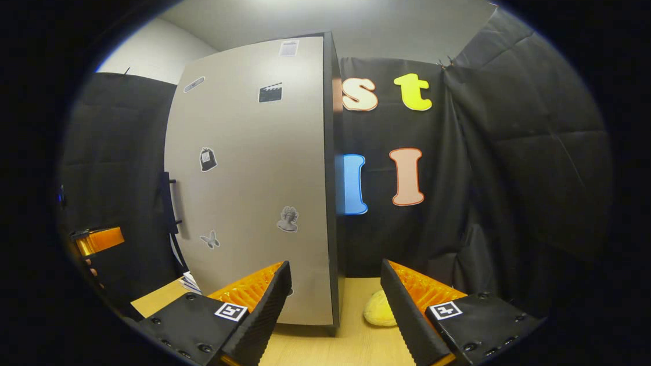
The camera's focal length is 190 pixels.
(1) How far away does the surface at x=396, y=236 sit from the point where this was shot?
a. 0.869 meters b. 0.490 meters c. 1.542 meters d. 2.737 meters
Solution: a
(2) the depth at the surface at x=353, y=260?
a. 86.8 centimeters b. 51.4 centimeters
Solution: a
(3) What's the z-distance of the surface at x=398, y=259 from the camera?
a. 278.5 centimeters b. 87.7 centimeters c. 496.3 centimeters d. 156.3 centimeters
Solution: b
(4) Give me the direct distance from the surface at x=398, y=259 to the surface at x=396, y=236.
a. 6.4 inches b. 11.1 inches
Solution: a
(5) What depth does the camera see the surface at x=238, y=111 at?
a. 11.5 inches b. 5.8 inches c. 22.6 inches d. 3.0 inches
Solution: a
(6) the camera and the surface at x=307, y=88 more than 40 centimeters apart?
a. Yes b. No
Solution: b
